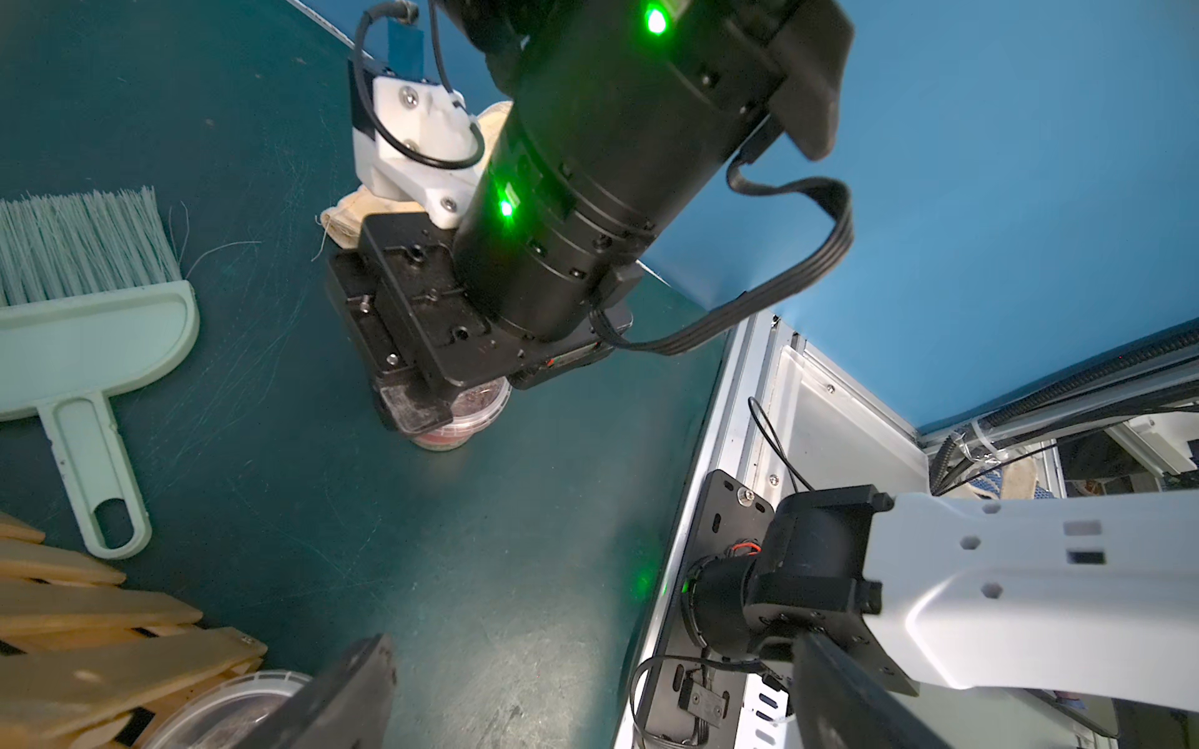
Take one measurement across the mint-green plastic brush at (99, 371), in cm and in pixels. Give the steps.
Physical span ≈ 19.3 cm
Edge pixels: (99, 192), (99, 556)
Span in the image = 556 - 192 = 364 px
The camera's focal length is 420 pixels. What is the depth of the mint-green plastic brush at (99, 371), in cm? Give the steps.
Depth = focal length · physical span / span in the image = 420 · 19.3 / 364 = 22.3 cm
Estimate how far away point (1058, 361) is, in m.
0.40
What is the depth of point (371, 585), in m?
0.23
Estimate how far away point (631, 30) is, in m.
0.09
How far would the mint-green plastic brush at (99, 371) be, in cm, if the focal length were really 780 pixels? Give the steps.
Depth = focal length · physical span / span in the image = 780 · 19.3 / 364 = 41.4 cm
